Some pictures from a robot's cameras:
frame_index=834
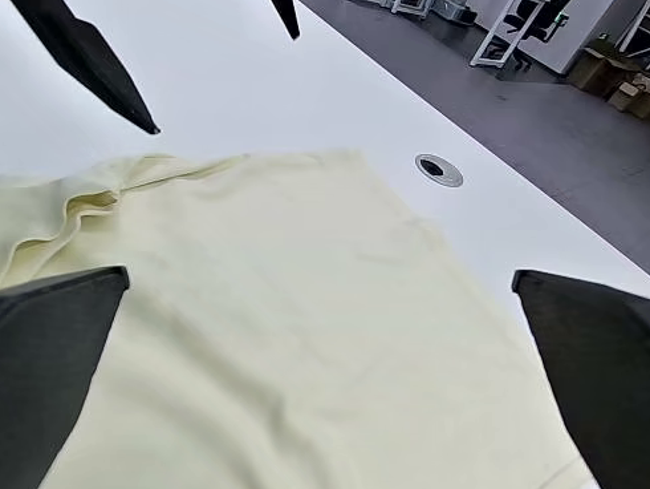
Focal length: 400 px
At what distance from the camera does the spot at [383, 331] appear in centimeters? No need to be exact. Around 26cm.
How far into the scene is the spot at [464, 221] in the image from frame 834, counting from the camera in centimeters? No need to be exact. Around 39cm.
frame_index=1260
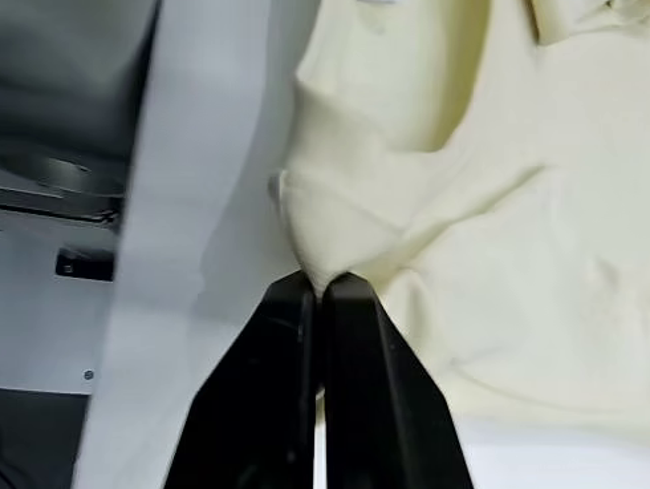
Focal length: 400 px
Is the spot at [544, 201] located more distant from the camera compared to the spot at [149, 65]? Yes.
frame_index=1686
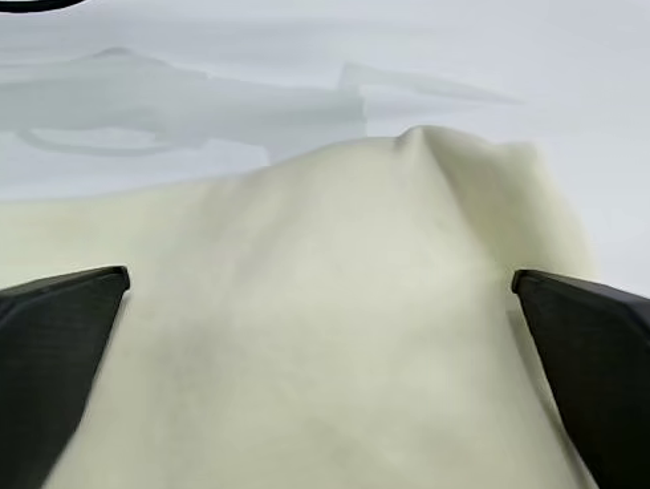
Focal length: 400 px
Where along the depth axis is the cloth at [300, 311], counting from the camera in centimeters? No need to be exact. Around 10cm.
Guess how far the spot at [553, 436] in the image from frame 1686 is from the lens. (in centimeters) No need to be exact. Around 8cm.
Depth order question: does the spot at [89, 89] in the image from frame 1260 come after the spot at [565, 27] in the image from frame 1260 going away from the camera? No.
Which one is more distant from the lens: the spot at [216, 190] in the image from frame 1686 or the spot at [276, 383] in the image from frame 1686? The spot at [216, 190] in the image from frame 1686.
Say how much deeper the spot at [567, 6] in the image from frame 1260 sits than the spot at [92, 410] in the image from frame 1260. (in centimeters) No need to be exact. Around 6cm.
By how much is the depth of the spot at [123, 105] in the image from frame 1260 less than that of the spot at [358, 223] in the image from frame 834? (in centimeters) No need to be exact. 18cm.
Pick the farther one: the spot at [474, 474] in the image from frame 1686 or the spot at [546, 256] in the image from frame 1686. The spot at [546, 256] in the image from frame 1686.
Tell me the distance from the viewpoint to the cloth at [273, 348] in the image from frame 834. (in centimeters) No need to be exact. Around 22cm.
